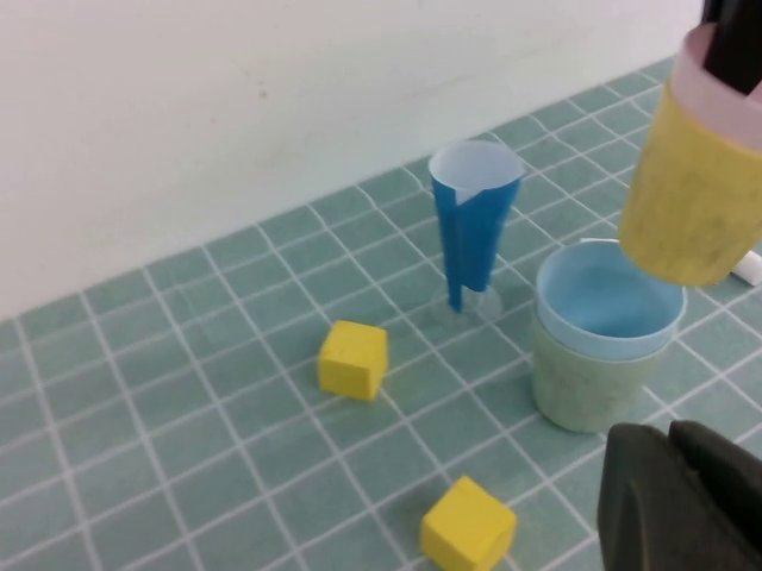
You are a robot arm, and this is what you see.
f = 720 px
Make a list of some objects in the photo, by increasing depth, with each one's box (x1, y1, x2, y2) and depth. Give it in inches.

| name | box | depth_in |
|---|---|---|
| yellow block | [420, 476, 517, 571] | 14.8 |
| light blue cup | [536, 241, 687, 362] | 16.7 |
| yellow block | [318, 321, 388, 401] | 18.3 |

